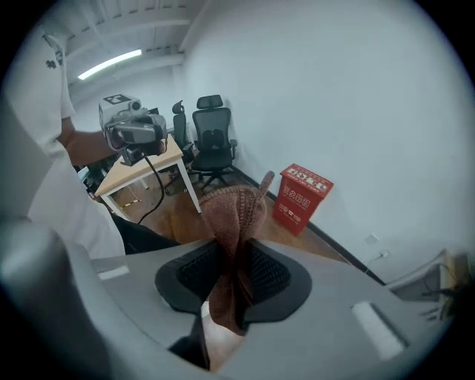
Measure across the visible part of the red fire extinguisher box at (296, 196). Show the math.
Real span: about 30.3 cm
Edges: (280, 185), (315, 210)
Apparent span = sqrt((315 - 280)^2 + (210 - 185)^2) = 43 px
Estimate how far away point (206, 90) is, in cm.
134.2
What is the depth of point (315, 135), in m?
0.601
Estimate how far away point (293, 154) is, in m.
0.799
